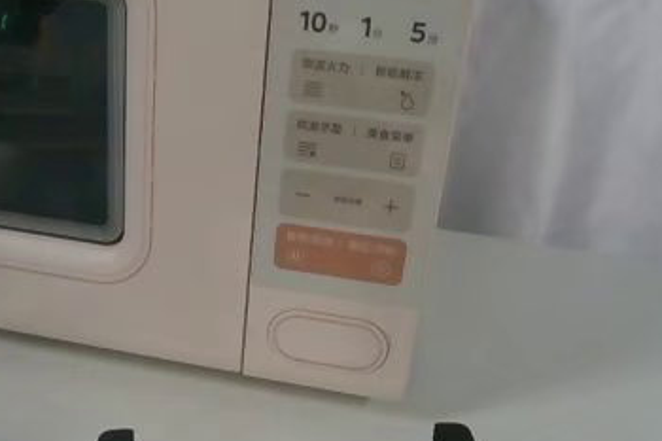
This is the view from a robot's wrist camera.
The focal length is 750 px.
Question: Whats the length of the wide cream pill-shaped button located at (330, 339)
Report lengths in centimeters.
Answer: 5.7

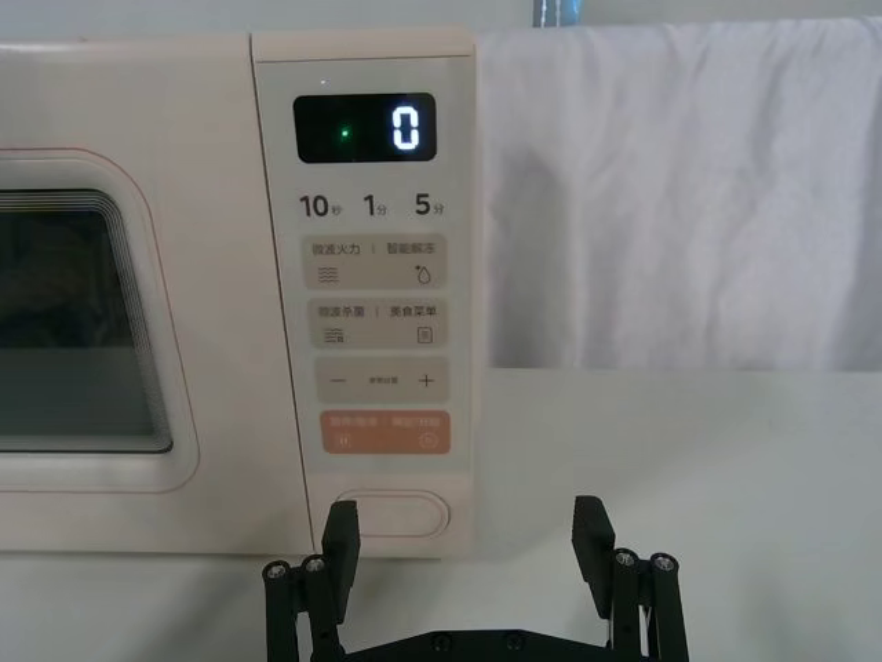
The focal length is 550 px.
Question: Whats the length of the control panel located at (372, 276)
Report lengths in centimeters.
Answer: 23.0

